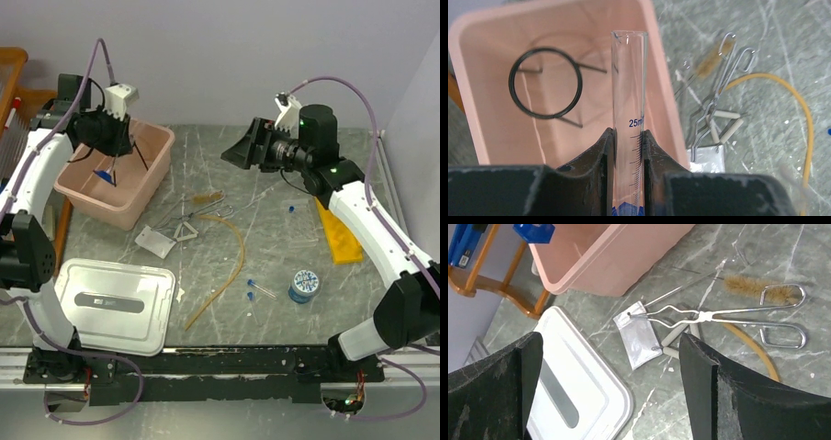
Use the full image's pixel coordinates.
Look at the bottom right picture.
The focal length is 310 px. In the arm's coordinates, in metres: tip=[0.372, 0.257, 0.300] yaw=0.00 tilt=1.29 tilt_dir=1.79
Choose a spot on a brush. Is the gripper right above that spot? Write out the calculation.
Brush: at (748, 285)
Where the gripper would land: (765, 381)
Offset right in the image ≈ -0.001 m
Offset up in the image ≈ 0.121 m
Image right, in the arm's axes = (cos(yaw), sin(yaw)) = (cos(0.00), sin(0.00)) = (1.000, 0.000)
Image up, in the arm's axes = (-sin(yaw), cos(yaw)) = (0.000, 1.000)
Move = offset right · image right + offset up · image up = -0.001 · (1.000, 0.000) + 0.121 · (0.000, 1.000) = (-0.001, 0.121) m
New position = tip + move = (0.372, 0.257) + (-0.001, 0.121) = (0.371, 0.378) m
Length of the move = √((-0.001)² + 0.121²) = 0.121 m
Lined up (within 0.02 m)? 0.121 ≥ 0.02, so no
